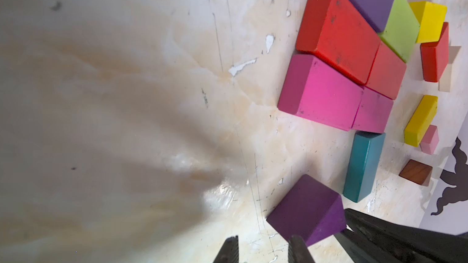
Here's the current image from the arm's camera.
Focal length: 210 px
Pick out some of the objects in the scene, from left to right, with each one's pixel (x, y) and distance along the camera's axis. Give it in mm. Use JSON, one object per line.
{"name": "dark purple block", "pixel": [311, 210], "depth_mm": 129}
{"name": "light pink block", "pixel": [311, 90], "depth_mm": 105}
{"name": "teal block", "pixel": [367, 147], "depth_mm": 175}
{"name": "light pink block", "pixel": [372, 114], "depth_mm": 159}
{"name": "red block", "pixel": [386, 75], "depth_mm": 155}
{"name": "yellow block", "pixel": [419, 123], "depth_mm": 263}
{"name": "brown wooden block", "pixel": [419, 173], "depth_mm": 306}
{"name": "light pink block", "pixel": [429, 142], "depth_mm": 319}
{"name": "yellow block", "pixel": [431, 16], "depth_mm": 179}
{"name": "red block", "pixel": [435, 56], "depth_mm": 220}
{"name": "natural wood block", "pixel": [445, 81], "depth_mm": 300}

